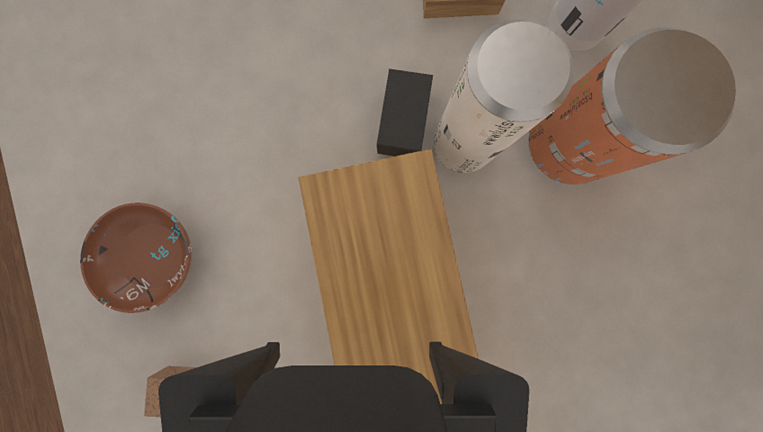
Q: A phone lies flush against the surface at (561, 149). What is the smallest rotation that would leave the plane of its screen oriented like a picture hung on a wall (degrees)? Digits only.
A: 0
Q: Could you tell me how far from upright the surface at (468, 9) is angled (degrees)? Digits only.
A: 0
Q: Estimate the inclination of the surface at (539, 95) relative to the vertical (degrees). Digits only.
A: 90
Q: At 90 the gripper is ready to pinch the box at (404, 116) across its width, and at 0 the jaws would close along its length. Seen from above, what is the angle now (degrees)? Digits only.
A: 81
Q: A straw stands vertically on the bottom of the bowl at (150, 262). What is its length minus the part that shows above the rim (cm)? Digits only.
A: 2
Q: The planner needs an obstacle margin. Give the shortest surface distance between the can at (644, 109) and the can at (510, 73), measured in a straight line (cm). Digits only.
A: 3
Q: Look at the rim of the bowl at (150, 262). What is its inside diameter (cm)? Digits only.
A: 8
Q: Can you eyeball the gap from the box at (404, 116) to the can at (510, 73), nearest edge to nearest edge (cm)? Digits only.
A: 1
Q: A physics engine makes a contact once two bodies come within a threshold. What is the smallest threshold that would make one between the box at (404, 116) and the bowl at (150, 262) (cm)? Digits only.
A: 17
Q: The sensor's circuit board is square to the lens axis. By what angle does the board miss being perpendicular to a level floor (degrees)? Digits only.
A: 86
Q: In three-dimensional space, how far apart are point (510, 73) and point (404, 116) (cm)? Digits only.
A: 12
